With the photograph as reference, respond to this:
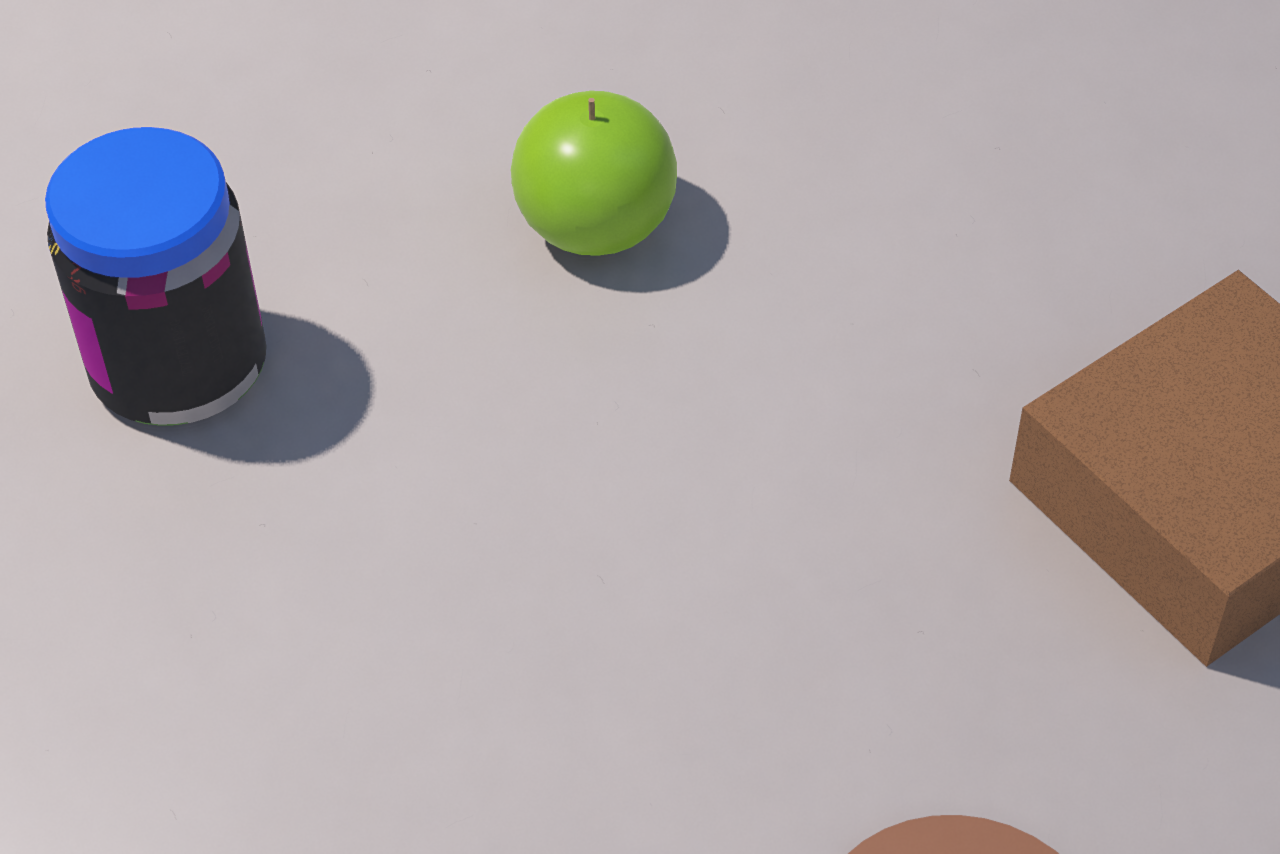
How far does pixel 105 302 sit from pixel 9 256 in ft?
0.453

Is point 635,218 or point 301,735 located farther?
point 635,218

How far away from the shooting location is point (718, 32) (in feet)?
3.598

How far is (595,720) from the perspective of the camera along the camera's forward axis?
2.879 ft

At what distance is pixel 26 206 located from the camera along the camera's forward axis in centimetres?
103.6

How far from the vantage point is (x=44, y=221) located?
1.030 m

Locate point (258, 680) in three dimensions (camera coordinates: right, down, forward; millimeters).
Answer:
(-139, 92, 889)

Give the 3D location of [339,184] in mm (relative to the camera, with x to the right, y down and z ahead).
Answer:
(-128, -103, 1042)

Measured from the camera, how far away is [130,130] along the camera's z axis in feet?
3.013

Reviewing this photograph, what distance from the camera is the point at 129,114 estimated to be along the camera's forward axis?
1069 millimetres

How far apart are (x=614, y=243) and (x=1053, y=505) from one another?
0.206 meters

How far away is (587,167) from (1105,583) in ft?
0.847

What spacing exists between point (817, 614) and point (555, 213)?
7.77 inches

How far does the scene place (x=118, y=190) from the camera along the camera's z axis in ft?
2.951

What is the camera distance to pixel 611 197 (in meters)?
0.971

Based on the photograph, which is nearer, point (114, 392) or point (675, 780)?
point (675, 780)
